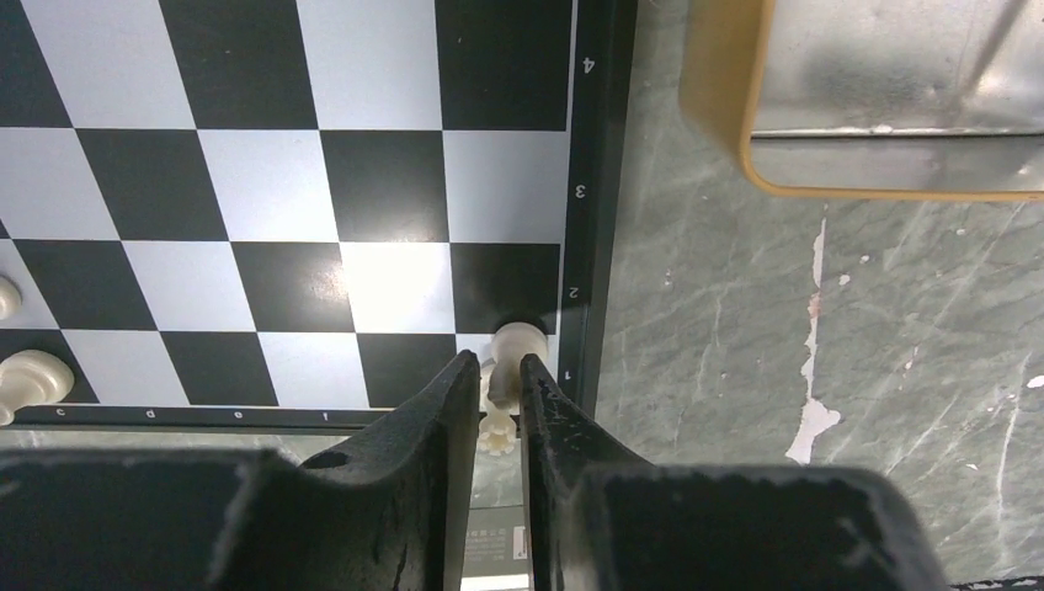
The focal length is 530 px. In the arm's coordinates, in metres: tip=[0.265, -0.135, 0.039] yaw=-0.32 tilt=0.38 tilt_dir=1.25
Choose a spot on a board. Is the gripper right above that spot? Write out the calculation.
Board: at (302, 196)
Going straight down, the gripper lands at: (499, 349)
Offset right in the picture ~ -0.054 m
Offset up in the picture ~ 0.041 m
Picture right, in the arm's axes = (cos(yaw), sin(yaw)) = (cos(-0.32), sin(-0.32)) = (0.949, -0.315)
Picture up, in the arm's axes = (-sin(yaw), cos(yaw)) = (0.315, 0.949)
Move = offset right * picture right + offset up * picture up = -0.054 * (0.949, -0.315) + 0.041 * (0.315, 0.949) = (-0.038, 0.056) m
Target = tip + move = (0.265, -0.135) + (-0.038, 0.056) = (0.227, -0.079) m
Length of the move = sqrt((-0.038)**2 + 0.056**2) = 0.068 m
Lined up (within 0.02 m)? 0.068 >= 0.02, so no
